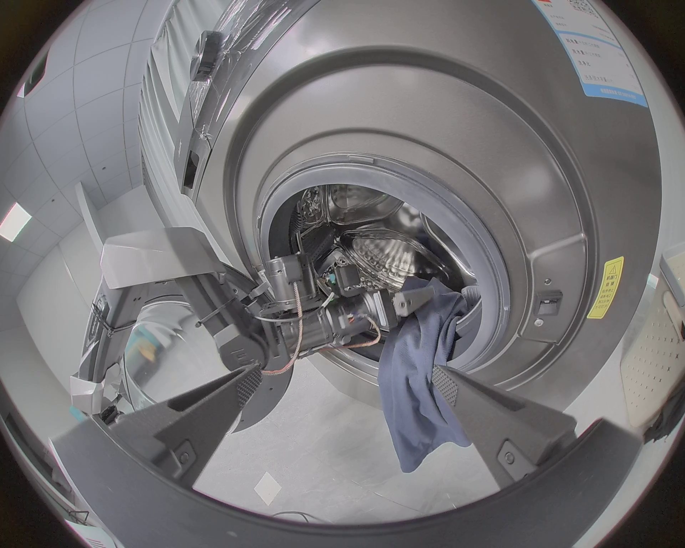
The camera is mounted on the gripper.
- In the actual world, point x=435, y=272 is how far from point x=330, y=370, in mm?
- Around 378 millimetres.
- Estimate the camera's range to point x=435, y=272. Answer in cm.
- Somewhere near 46 centimetres.
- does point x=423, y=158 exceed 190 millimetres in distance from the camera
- no
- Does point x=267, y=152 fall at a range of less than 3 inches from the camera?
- no
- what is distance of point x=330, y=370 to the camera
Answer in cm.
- It's roughly 45 centimetres from the lens.
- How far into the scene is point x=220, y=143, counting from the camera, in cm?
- The depth is 16 centimetres.
